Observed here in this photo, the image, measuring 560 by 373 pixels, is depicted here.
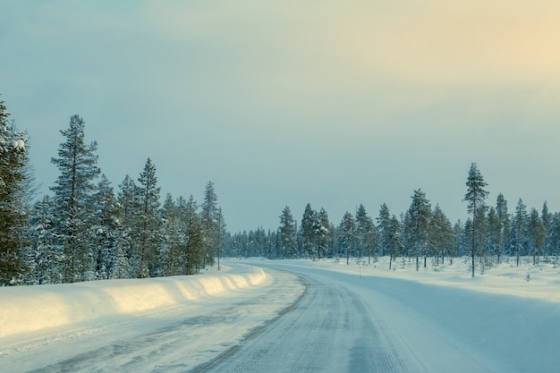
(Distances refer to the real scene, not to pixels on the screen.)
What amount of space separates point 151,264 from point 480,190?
1750 inches

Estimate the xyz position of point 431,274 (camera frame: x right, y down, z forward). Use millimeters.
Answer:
(15648, 9047, 42406)

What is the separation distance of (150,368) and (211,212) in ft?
241

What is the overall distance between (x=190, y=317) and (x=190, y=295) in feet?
22.6

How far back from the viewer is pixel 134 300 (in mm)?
14703

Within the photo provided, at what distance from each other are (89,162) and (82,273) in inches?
525

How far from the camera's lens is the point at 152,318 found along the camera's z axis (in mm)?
12586

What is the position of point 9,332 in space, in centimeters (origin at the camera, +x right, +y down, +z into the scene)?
(-599, 323, 910)

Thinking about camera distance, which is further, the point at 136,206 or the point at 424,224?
the point at 424,224

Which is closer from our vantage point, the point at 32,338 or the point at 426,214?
the point at 32,338

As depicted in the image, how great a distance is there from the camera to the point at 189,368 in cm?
666

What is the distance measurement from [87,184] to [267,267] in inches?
1767

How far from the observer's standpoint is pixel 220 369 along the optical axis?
21.9 feet

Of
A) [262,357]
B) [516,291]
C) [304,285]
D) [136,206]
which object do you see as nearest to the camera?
[262,357]

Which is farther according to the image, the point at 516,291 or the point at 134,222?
the point at 134,222

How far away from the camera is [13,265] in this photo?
18984mm

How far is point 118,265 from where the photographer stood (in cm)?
4456

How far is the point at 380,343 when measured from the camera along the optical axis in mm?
9398

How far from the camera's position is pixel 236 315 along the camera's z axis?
1353cm

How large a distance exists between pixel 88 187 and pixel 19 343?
2797 centimetres

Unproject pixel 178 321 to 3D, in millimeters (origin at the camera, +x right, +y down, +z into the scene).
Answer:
(-2979, 3963, 12055)

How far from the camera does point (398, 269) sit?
5984 centimetres

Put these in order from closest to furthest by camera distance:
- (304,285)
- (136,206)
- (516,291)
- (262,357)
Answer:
(262,357), (516,291), (304,285), (136,206)
